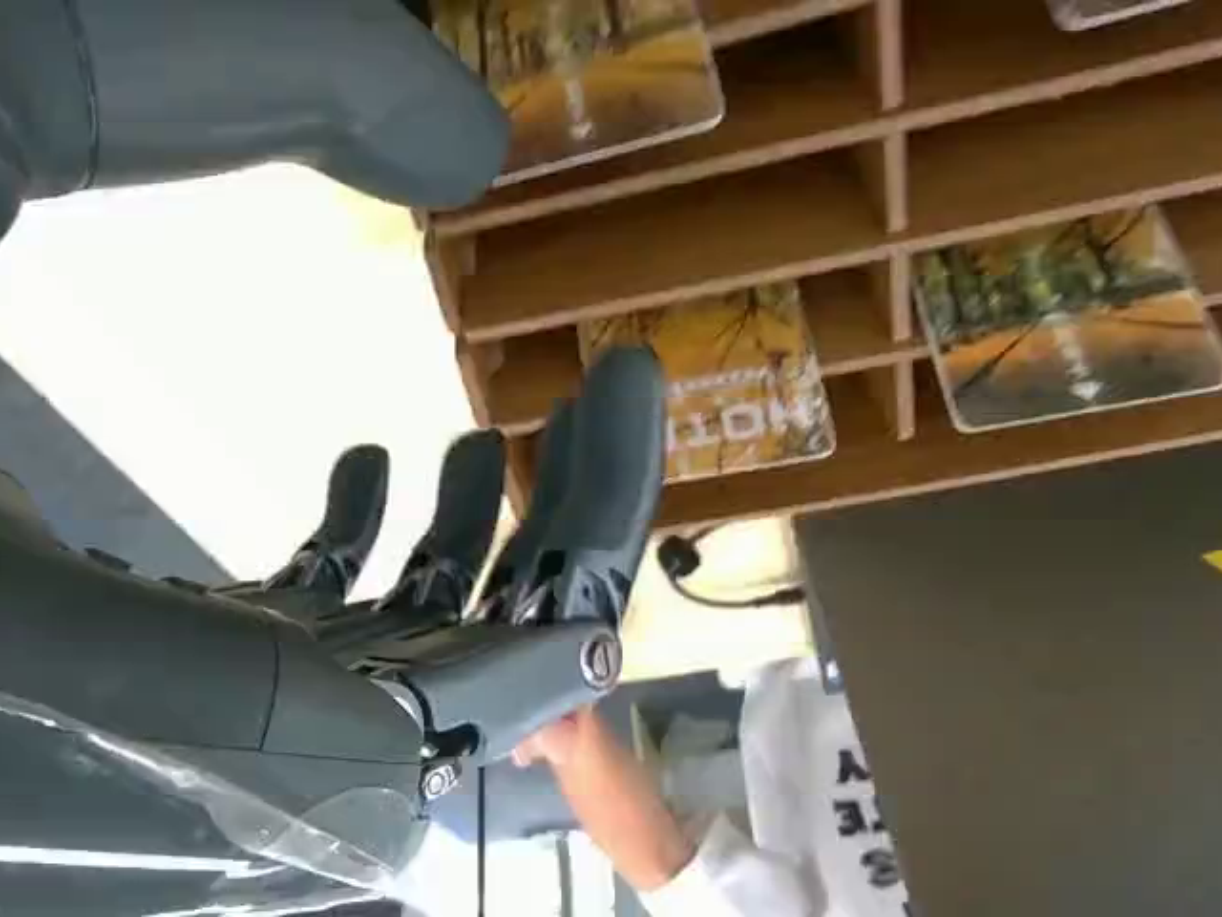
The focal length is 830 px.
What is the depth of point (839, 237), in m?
0.17
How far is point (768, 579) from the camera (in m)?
0.51
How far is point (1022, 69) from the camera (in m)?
0.16
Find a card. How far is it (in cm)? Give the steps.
Position in the image: (1064, 314)
Edge pixels: (932, 350), (1197, 294)
Span in the image = √((1197 - 932)² + (350 - 294)²) = 271 px
Physical span ≈ 5.5 cm
Depth = focal length × physical span / span in the image = 830 × 5.5 / 271 = 16.8 cm
